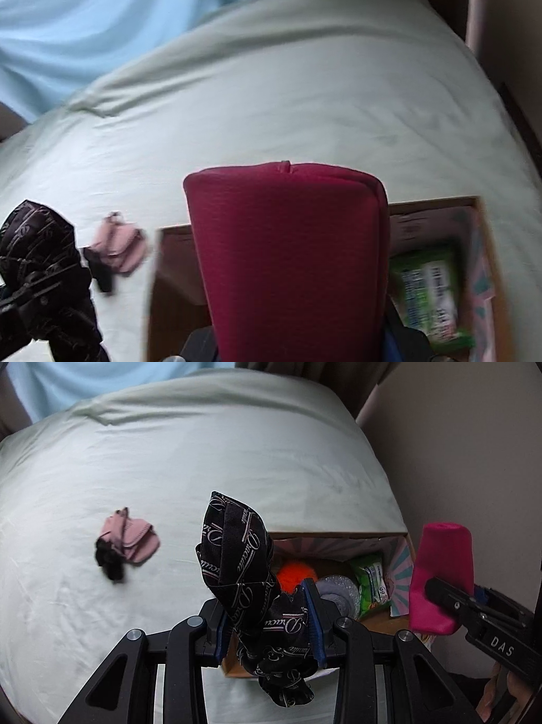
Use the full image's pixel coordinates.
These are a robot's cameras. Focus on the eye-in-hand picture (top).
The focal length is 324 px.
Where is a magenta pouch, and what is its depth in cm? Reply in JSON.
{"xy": [290, 293], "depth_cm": 8.3}
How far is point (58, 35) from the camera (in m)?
0.633
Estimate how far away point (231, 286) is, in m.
0.083
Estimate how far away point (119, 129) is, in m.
0.514
